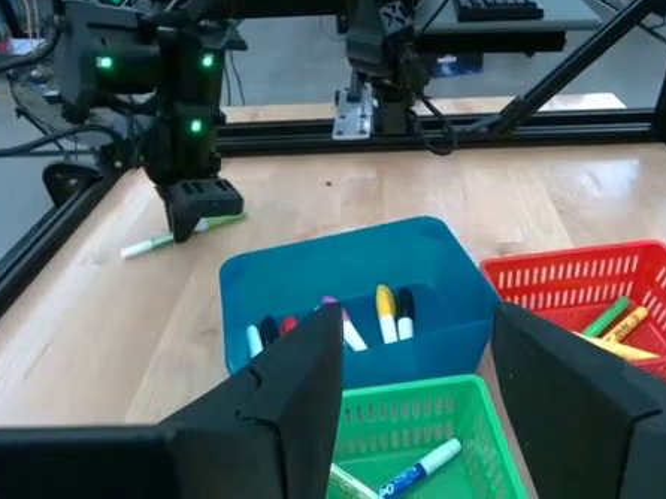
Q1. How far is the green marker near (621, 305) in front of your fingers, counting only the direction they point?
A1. Approx. 9.9 inches

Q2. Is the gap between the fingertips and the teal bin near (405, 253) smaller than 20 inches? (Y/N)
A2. Y

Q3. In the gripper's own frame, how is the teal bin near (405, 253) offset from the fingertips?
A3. 0.8 inches right / 4.0 inches down / 11.4 inches forward

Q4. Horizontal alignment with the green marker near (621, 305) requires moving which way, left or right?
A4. Right

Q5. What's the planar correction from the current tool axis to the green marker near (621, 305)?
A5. 7.7 inches right / 5.2 inches down

